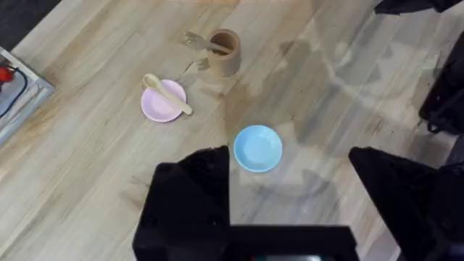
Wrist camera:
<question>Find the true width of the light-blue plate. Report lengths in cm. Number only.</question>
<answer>7.9</answer>
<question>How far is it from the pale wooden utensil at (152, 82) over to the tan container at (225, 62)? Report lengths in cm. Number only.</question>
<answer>13.5</answer>
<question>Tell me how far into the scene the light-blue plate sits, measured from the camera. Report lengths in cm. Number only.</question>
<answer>43.9</answer>
